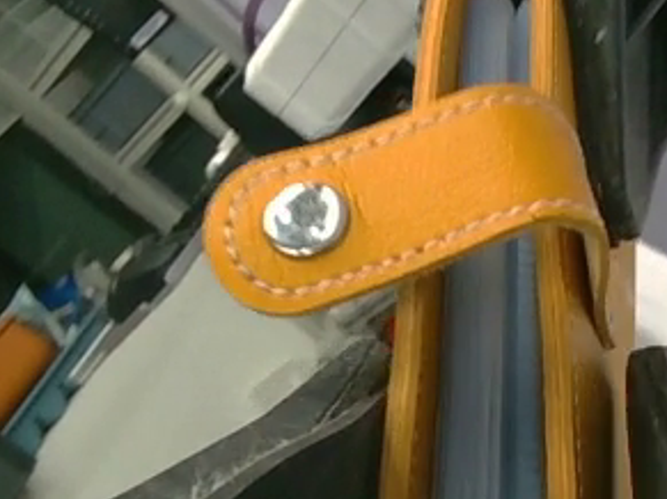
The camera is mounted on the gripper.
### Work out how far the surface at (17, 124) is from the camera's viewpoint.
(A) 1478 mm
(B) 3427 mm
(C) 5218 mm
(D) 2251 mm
B

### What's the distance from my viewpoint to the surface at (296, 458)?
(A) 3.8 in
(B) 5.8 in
A

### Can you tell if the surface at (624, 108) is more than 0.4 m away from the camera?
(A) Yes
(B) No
B

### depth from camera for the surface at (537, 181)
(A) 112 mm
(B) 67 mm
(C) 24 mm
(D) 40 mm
A

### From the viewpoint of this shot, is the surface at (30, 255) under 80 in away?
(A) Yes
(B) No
B

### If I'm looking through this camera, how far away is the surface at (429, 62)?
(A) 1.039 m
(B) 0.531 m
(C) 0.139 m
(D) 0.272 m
C

